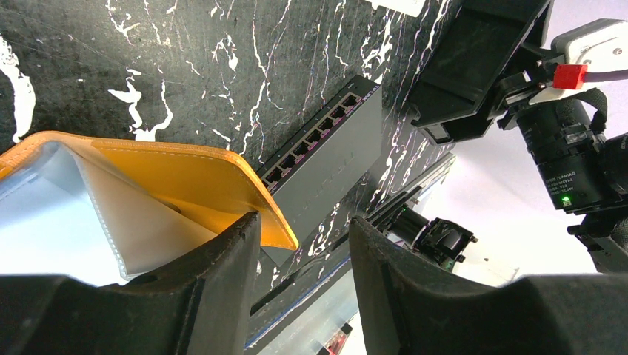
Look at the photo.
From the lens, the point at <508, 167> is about 74 cm away.
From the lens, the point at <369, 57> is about 27 cm away.
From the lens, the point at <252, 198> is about 13 cm away.
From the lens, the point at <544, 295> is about 3 cm away.
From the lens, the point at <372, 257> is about 9 cm away.
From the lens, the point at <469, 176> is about 82 cm away.
